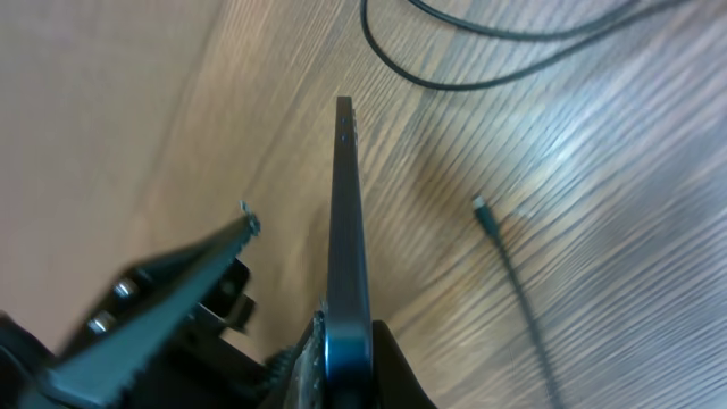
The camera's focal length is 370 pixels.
**Question:** Can you measure the point at (637, 336) to the point at (510, 265) (centimeters)?
**Answer:** Around 8.4 cm

**Question:** What's the camera depth reading for the point at (395, 203) (centimeters)?
**Answer:** Around 31.1 cm

**Question:** Can you see whether the point at (89, 375) or the point at (642, 319) is farther from the camera?
**Answer:** The point at (642, 319)

**Question:** So how far away from us is the point at (343, 342) in this picture (centimeters)?
**Answer:** Around 7.0 cm

